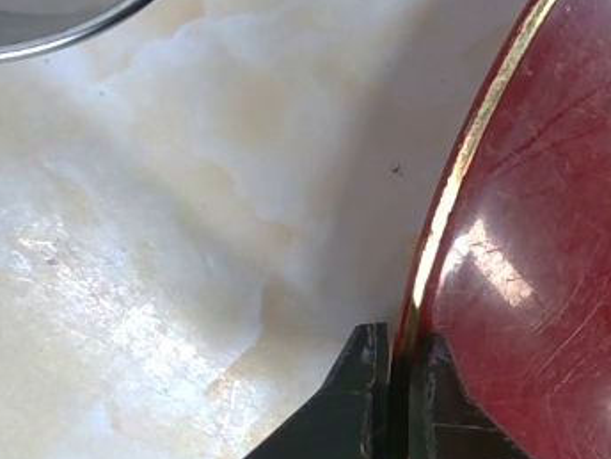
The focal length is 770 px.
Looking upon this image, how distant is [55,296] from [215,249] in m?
0.03

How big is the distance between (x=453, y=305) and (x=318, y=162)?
0.04 m

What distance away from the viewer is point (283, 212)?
14.2 cm

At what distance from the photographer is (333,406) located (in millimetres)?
101

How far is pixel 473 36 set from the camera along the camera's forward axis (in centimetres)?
13.2

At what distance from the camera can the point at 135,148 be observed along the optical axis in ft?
0.45

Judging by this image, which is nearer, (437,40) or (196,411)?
(437,40)

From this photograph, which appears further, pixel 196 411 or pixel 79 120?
pixel 196 411

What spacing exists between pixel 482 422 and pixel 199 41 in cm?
7.7

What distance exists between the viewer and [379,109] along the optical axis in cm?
13.6

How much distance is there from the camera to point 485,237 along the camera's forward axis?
0.448 feet

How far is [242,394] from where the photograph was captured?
0.509 feet

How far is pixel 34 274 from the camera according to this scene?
0.471ft

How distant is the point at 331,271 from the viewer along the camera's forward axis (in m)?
0.15

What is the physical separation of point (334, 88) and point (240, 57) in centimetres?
1.7

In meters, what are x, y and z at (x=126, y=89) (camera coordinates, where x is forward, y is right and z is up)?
(0.133, -0.029, 0.023)

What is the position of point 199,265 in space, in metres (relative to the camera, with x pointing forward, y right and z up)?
(0.145, -0.019, -0.007)

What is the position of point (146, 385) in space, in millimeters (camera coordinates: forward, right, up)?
(153, -30, -30)

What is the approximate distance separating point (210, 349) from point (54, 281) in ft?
0.10

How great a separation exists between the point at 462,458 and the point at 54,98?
0.09 m
